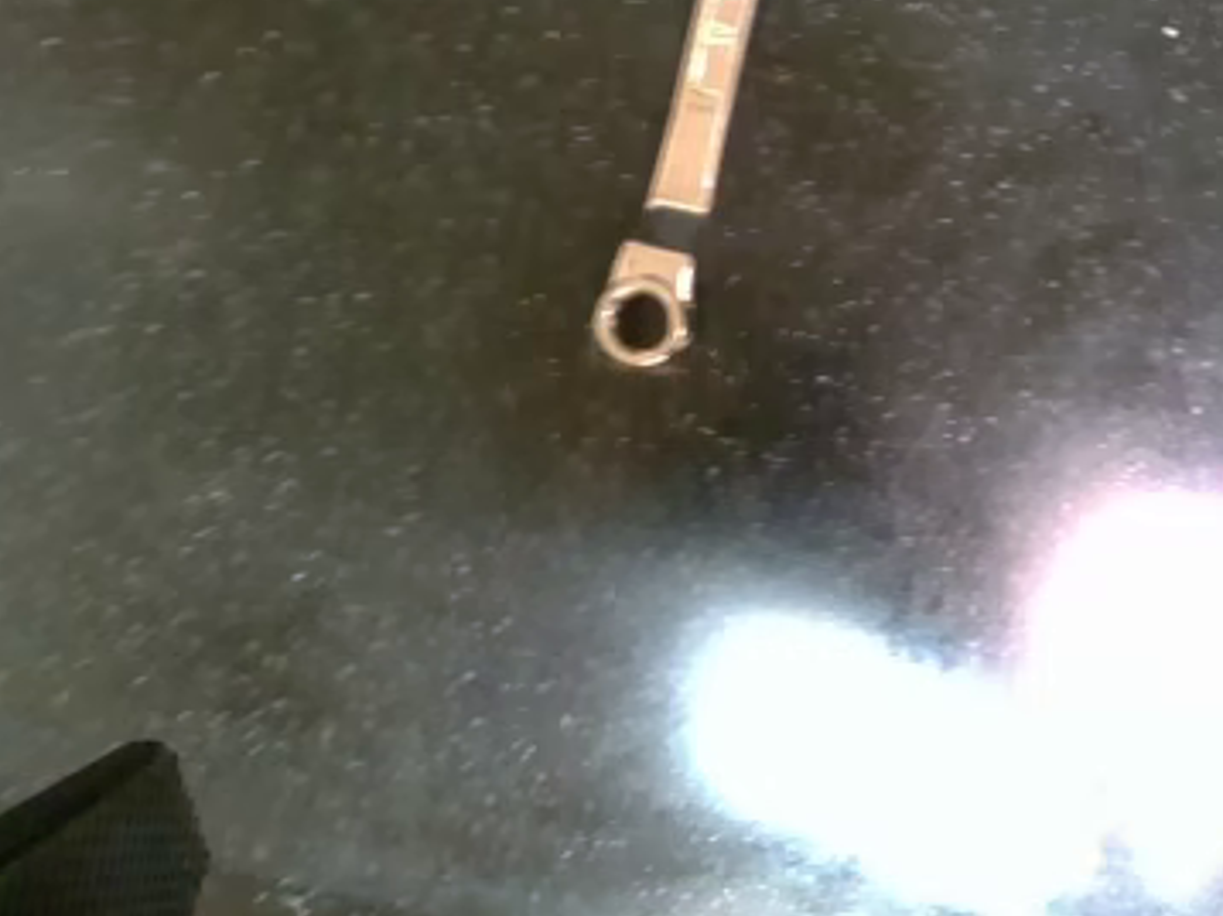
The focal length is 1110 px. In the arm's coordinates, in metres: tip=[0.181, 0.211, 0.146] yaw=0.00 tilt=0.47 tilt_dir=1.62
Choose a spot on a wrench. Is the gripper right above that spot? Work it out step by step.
Wrench: at (643, 309)
Spot straight below the gripper: (760, 571)
Gap right in the picture ~ -0.026 m
Gap up in the picture ~ 0.055 m
Picture right, in the arm's axes = (cos(yaw), sin(yaw)) = (cos(0.00), sin(0.00)) = (1.000, 0.000)
Picture up, in the arm's axes = (-sin(yaw), cos(yaw)) = (0.000, 1.000)
Move = gap right * picture right + gap up * picture up = -0.026 * (1.000, 0.000) + 0.055 * (0.000, 1.000) = (-0.026, 0.055) m
Target = tip + move = (0.181, 0.211) + (-0.026, 0.055) = (0.155, 0.266) m
Distance to move = sqrt((-0.026)**2 + 0.055**2) = 0.061 m
Lined up (within 0.02 m)? 0.061 >= 0.02, so no
